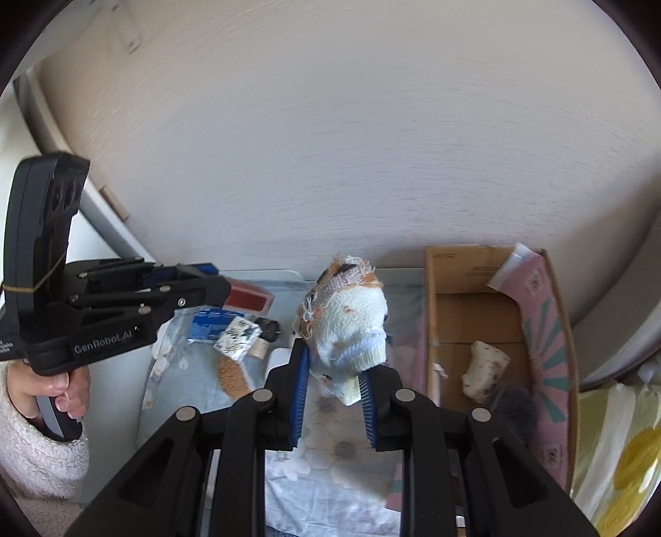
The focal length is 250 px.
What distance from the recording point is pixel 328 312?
0.10 metres

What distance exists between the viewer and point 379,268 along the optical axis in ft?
1.23

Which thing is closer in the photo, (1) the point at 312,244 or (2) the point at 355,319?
(2) the point at 355,319

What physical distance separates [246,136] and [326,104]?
0.303 feet

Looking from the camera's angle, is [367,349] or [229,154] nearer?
[367,349]

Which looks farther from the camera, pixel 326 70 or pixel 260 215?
pixel 260 215

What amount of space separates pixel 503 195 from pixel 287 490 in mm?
429

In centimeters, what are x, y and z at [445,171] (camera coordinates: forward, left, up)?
(22.7, -12.0, 11.3)

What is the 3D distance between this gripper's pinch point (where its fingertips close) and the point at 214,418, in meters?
0.07

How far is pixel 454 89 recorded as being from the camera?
15.7cm

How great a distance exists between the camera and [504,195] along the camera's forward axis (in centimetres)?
21.5

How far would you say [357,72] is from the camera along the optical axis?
165mm

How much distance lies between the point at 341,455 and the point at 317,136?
0.36 m

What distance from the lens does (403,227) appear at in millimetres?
306

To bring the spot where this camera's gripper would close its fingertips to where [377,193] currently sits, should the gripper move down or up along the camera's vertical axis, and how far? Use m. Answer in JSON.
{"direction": "up", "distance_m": 0.134}

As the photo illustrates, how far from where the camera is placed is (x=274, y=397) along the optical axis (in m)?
0.07

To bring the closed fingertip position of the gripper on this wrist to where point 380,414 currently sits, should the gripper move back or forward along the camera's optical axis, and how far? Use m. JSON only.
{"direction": "back", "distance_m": 0.058}

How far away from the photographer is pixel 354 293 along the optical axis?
101 mm

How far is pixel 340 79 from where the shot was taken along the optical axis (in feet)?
0.57

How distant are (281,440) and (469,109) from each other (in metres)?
0.27

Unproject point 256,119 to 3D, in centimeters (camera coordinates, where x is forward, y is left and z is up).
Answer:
(21.4, 7.5, 16.4)

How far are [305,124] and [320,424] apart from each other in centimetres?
34.2

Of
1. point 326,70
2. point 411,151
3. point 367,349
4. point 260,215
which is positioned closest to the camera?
point 367,349

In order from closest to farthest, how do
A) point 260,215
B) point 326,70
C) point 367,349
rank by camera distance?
point 367,349 → point 326,70 → point 260,215

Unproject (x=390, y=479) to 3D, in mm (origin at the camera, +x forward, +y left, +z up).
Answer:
(220, -69, -231)

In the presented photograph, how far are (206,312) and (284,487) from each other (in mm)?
332

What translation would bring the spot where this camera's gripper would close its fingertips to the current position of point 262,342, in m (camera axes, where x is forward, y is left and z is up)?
(0.231, 0.103, -0.057)
